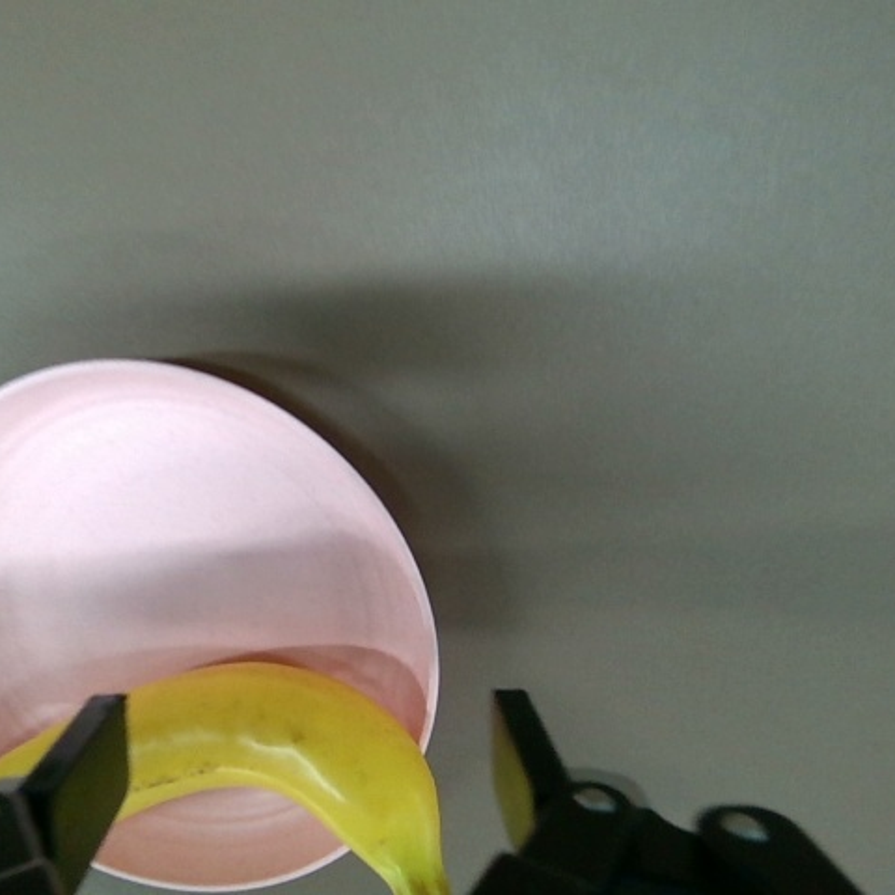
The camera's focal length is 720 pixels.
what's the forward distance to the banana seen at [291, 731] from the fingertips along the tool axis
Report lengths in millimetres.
54 mm
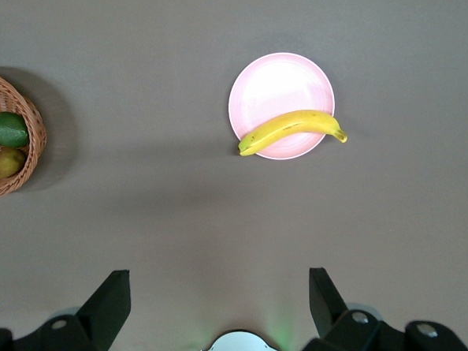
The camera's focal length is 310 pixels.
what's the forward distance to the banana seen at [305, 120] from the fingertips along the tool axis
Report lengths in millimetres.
398 mm
